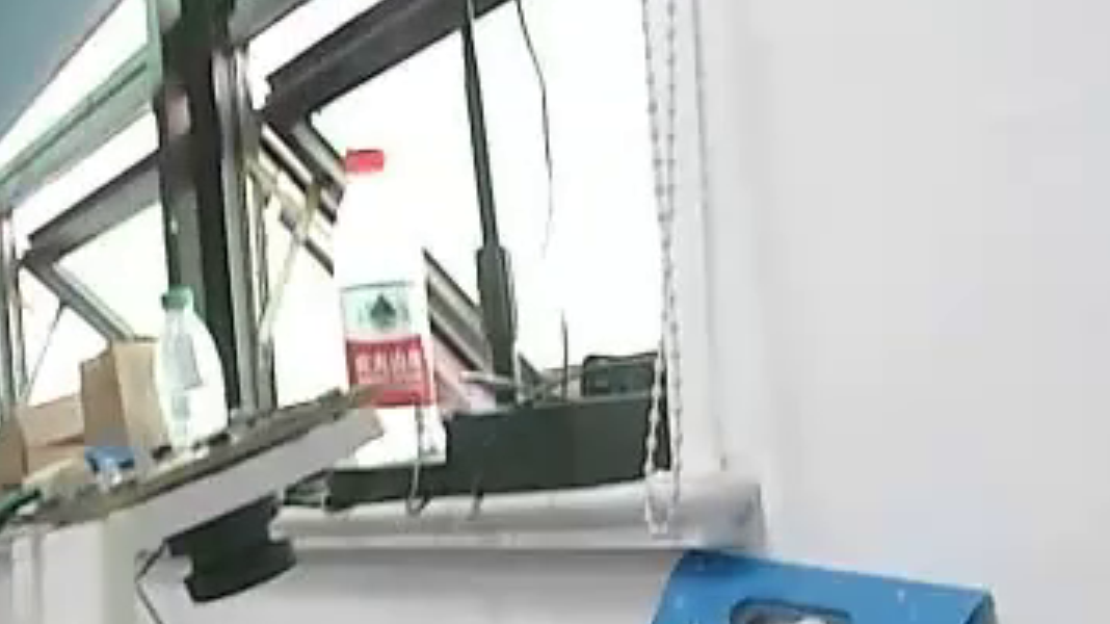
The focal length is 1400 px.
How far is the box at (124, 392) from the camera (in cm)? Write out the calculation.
Physical span ≈ 10.7 cm
Edges: (124, 341), (124, 444)
Span in pixels = 444 - 341 = 103 px
Depth = focal length × physical span / span in pixels = 1400 × 10.7 / 103 = 145.4 cm
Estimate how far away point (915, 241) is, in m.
0.60
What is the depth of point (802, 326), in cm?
65.8
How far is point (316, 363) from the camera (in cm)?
156.2
